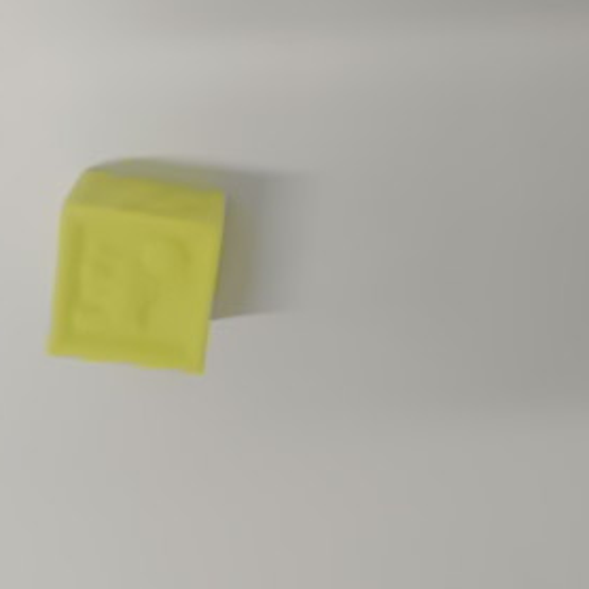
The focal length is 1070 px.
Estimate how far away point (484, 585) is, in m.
0.448
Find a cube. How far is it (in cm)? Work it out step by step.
Pixel: (140, 251)
Edge pixels: (60, 260), (215, 282)
Apparent size = √((215 − 60)² + (282 − 260)²) = 157 px
Actual size ≈ 5.2 cm
Depth = focal length × actual size ÷ apparent size = 1070 × 5.2 ÷ 157 = 35.4 cm
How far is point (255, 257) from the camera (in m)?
0.410
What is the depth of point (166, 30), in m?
0.388
